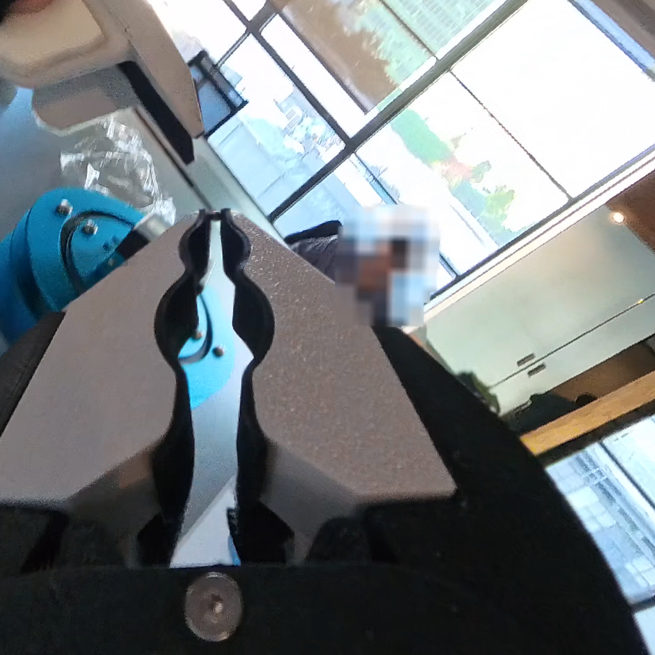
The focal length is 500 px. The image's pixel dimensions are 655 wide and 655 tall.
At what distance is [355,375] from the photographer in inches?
3.41

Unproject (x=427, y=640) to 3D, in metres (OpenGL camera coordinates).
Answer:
(0.008, -0.029, -0.055)

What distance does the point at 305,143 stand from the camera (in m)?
3.64

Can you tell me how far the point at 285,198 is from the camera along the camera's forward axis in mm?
3748

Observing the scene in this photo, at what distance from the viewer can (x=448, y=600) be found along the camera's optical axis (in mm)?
59

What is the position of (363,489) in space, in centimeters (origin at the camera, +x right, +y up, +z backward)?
(0.3, -2.0, -7.1)

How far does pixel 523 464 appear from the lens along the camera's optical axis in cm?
7.9

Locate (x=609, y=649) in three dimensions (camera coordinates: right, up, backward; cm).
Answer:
(2.7, -3.1, -6.3)

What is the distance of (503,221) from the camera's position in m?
3.51

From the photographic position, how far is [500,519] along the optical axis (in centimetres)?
7.1

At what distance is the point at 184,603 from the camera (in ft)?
0.17

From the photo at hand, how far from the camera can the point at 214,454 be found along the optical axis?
32.2 centimetres
